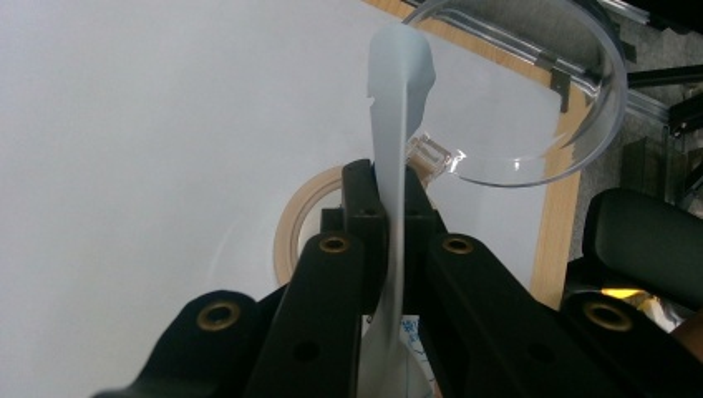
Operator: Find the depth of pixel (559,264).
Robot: Pixel (559,264) sits about 0.295m away.
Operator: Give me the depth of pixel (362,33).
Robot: The depth is 0.305m.
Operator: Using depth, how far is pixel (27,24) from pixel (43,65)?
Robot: That's roughly 0.034m.
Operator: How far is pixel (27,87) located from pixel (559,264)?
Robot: approx 0.413m
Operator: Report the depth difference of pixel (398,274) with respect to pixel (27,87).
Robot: Estimated -0.152m.
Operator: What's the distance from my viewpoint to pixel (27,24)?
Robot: Looks like 0.248m.
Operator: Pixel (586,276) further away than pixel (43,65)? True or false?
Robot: True.
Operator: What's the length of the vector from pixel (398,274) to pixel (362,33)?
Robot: About 0.271m, straight-line.
